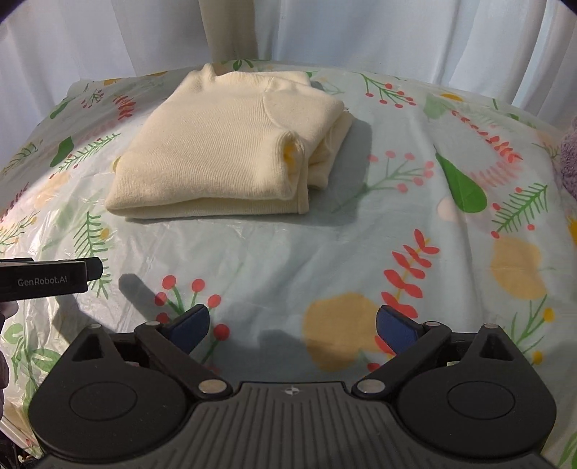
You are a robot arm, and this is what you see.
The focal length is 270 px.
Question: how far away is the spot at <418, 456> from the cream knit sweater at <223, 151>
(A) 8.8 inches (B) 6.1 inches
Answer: A

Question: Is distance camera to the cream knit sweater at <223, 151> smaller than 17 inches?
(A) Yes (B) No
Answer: A

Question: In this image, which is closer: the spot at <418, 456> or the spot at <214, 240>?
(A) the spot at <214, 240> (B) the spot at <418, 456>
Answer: B

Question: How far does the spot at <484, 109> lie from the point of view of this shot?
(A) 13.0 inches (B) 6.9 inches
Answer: A

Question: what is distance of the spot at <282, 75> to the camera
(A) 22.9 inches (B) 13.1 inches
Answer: B

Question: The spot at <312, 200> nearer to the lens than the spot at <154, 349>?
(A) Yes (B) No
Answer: B

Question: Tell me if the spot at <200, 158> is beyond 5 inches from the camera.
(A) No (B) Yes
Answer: B

